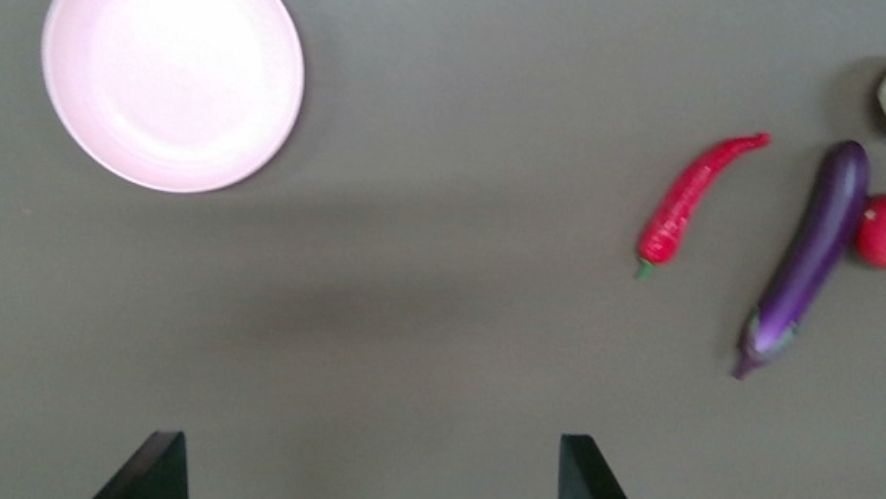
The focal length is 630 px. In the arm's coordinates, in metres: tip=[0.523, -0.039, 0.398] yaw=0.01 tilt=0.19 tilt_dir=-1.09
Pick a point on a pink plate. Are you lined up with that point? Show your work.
Pink plate: at (173, 64)
Going straight down, the gripper lands at: (362, 163)
Error right in the image ≈ -0.151 m
Error up in the image ≈ 0.089 m
Image right, in the arm's axes = (cos(yaw), sin(yaw)) = (cos(0.01), sin(0.01)) = (1.000, 0.010)
Image up, in the arm's axes = (-sin(yaw), cos(yaw)) = (-0.010, 1.000)
Move = error right × image right + error up × image up = -0.151 × (1.000, 0.010) + 0.089 × (-0.010, 1.000) = (-0.152, 0.087) m
New position = tip + move = (0.523, -0.039) + (-0.152, 0.087) = (0.371, 0.048) m
Length of the move = √((-0.152)² + 0.087²) = 0.175 m
Lined up (within 0.02 m)? 0.175 ≥ 0.02, so no
